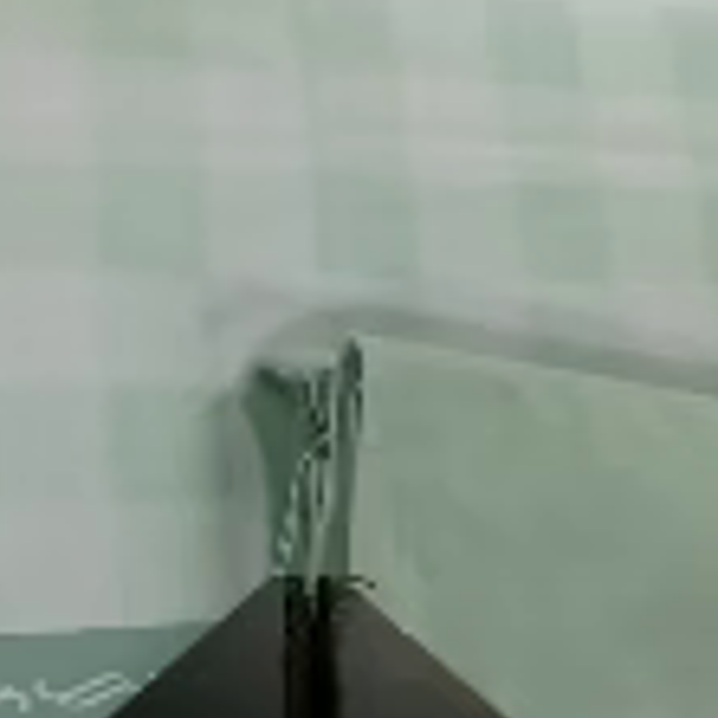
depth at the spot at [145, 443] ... 49.0 cm
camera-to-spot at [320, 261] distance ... 53.1 cm
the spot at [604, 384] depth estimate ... 53.2 cm
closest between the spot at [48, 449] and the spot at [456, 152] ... The spot at [48, 449]
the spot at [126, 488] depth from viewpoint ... 48.4 cm
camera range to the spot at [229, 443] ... 50.0 cm
